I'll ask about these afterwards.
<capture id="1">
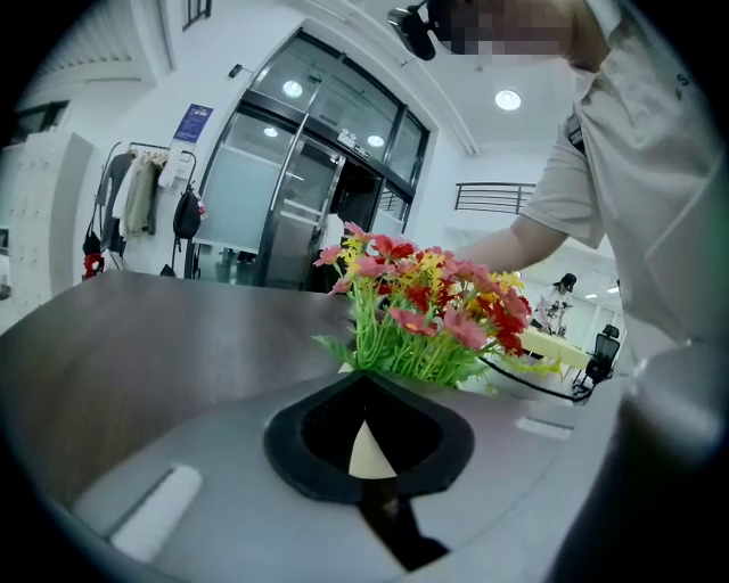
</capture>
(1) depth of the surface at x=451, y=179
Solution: 3.56 meters
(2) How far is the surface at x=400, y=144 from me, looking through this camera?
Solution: 2.88 meters
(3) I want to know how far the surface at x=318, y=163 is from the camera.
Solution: 2.12 meters
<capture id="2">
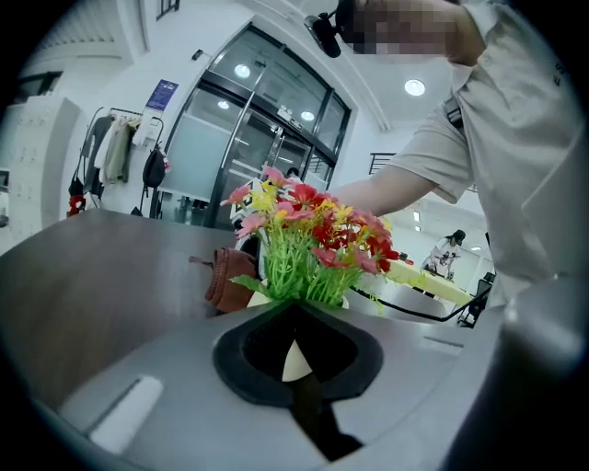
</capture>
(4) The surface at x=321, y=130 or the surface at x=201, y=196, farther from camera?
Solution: The surface at x=321, y=130
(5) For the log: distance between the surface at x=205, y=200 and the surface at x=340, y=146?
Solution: 3.49 meters
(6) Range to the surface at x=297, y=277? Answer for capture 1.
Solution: 2.49 meters
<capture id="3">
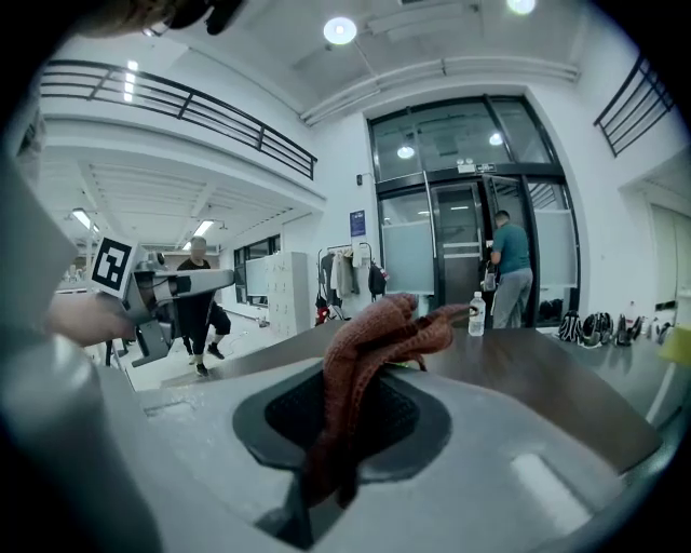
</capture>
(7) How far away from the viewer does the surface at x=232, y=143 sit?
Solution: 1.43 meters
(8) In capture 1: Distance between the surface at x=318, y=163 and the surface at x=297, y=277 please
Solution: 1.71 meters
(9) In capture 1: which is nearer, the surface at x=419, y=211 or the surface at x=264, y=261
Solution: The surface at x=264, y=261
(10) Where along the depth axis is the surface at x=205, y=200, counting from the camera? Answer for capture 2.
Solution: 2.00 meters
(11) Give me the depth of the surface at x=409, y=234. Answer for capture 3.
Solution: 2.61 meters
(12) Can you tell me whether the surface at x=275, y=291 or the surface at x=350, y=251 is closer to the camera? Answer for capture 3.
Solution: The surface at x=350, y=251
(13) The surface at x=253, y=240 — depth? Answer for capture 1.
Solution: 1.96 meters
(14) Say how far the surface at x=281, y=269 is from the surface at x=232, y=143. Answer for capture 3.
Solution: 2.32 meters
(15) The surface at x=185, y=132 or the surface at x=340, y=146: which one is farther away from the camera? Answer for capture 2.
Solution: The surface at x=340, y=146
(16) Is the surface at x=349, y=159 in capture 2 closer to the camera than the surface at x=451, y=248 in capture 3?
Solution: No
